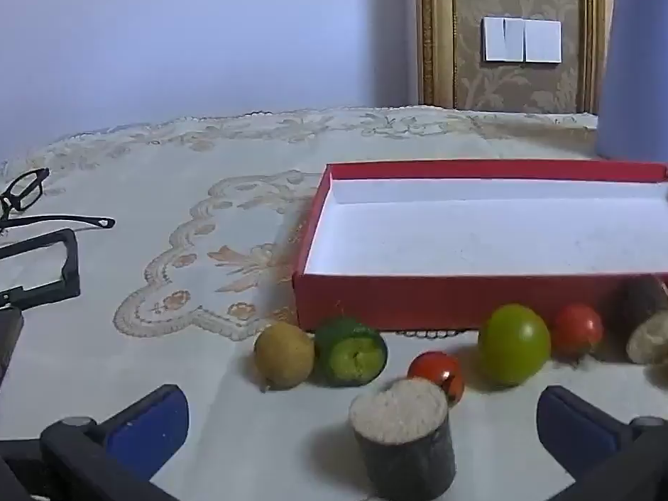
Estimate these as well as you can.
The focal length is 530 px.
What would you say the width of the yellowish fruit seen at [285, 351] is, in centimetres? It measures about 2.7 centimetres.
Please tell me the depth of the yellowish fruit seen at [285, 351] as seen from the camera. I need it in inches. About 9.0 inches from the camera.
